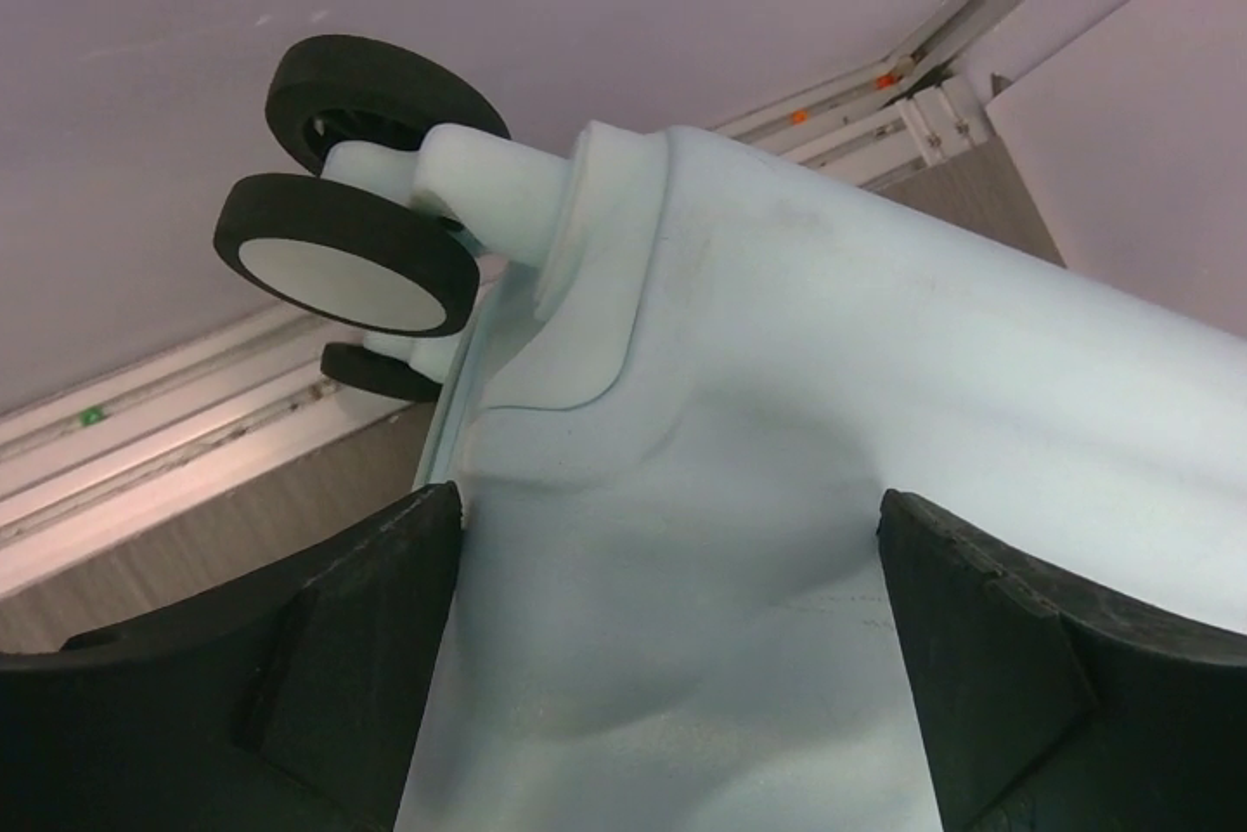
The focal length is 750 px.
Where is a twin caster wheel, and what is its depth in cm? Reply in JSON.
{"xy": [338, 250], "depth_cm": 14.5}
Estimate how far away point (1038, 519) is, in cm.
16.6
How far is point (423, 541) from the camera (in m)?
0.127
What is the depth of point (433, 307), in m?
0.160
